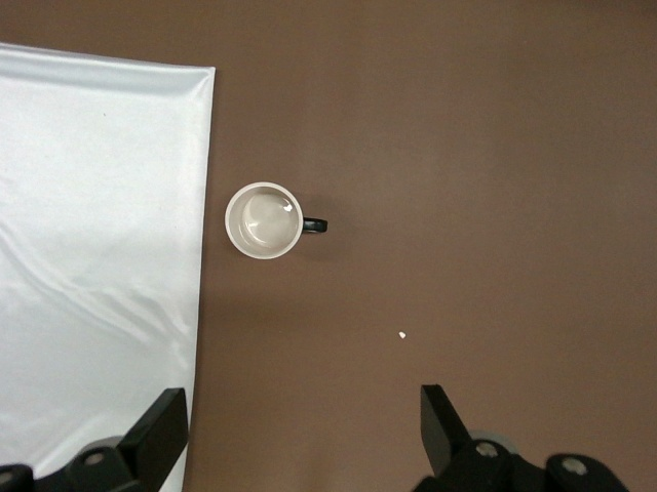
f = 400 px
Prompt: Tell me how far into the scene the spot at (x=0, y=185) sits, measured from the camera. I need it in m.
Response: approximately 0.558 m

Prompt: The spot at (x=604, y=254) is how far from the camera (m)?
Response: approximately 0.587 m

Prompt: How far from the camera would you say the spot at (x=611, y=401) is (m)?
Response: approximately 0.608 m

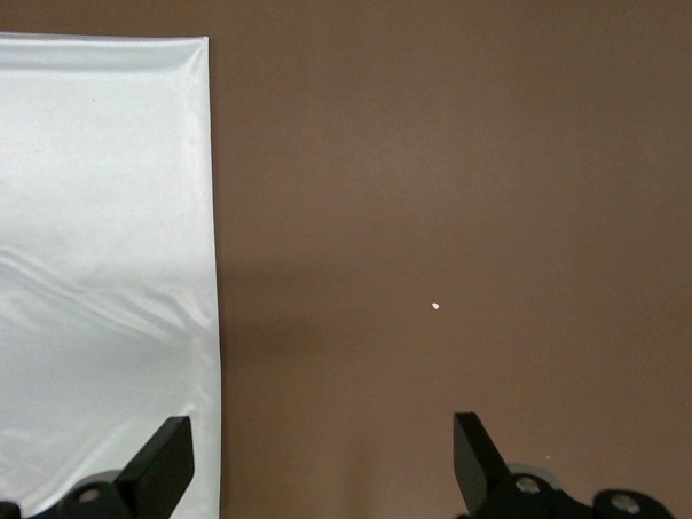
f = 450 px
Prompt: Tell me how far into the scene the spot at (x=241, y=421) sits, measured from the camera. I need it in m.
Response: approximately 0.631 m

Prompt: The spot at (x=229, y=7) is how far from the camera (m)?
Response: approximately 0.569 m

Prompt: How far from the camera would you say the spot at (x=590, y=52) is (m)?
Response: approximately 0.589 m

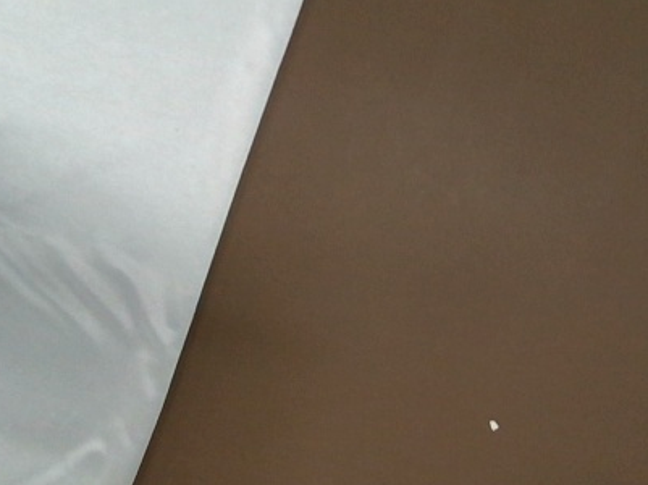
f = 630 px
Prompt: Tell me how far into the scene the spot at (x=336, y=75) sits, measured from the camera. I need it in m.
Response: approximately 0.549 m

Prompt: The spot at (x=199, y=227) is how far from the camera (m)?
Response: approximately 0.555 m

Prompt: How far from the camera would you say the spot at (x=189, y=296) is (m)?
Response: approximately 0.560 m

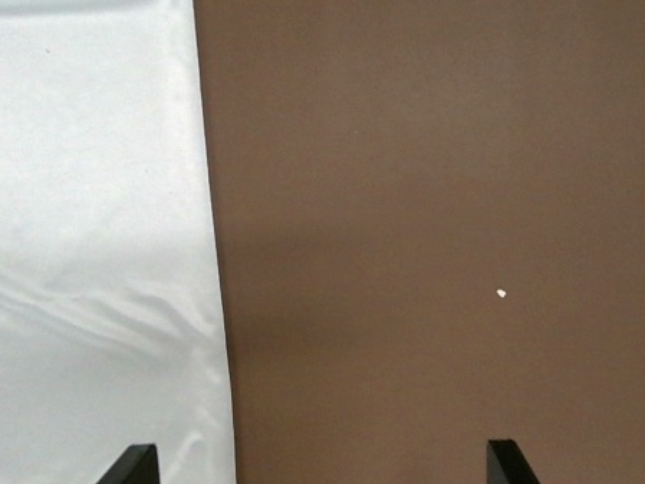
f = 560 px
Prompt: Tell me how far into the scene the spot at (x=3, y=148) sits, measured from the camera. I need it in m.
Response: approximately 0.589 m

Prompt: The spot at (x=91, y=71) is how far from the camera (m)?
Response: approximately 0.576 m

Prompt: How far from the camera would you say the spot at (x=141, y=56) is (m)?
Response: approximately 0.572 m

